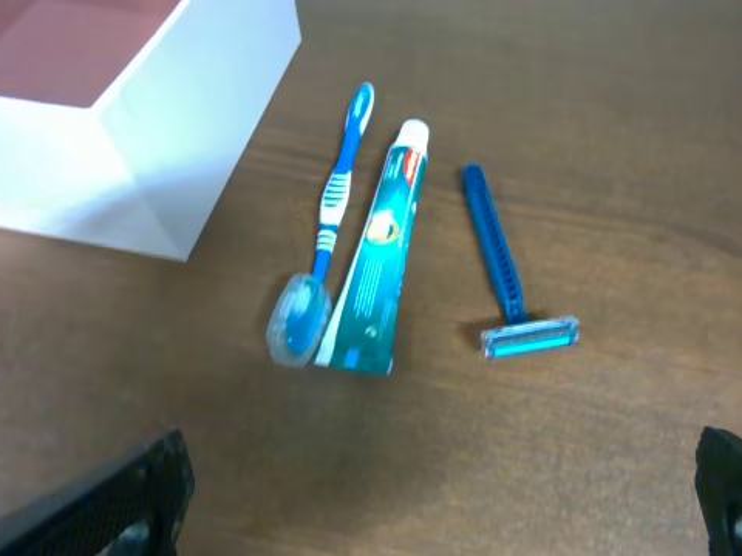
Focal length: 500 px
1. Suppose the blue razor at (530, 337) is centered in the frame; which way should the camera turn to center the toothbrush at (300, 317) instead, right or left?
left
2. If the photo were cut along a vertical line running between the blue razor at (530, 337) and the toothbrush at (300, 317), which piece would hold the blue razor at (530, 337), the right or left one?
right
